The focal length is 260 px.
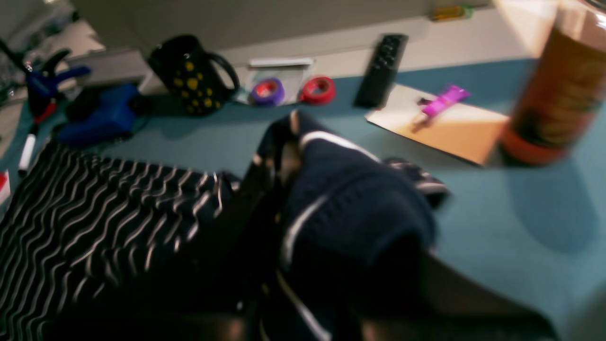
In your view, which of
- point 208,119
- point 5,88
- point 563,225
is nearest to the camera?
point 563,225

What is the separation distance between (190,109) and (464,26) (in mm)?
454

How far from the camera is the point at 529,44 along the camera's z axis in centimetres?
35.4

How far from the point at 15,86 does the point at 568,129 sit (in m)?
1.090

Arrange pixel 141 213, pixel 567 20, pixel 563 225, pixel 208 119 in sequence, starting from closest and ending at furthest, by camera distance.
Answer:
pixel 567 20 < pixel 563 225 < pixel 141 213 < pixel 208 119

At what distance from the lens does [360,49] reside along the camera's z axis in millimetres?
434

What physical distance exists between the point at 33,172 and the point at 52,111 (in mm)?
175

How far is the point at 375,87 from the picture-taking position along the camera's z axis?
0.361 meters

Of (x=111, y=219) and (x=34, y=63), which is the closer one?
(x=111, y=219)

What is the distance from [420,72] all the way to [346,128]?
0.141 metres

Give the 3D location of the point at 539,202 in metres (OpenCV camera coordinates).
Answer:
(0.219, 0.029, 0.240)

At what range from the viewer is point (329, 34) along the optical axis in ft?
1.552

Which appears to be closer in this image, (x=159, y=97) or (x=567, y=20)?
(x=567, y=20)

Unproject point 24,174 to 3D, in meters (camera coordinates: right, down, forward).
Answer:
(-0.493, 0.006, 0.448)

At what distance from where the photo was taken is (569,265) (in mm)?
207

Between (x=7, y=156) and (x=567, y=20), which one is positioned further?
(x=7, y=156)

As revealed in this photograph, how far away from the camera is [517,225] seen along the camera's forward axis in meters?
0.233

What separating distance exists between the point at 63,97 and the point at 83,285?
48.4 cm

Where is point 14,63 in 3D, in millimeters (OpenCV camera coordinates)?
(-630, -234, 550)

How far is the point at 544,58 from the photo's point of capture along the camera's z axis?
194mm

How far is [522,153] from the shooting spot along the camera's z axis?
253 millimetres

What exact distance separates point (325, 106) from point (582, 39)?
25.7 cm

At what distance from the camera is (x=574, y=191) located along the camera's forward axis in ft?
0.780
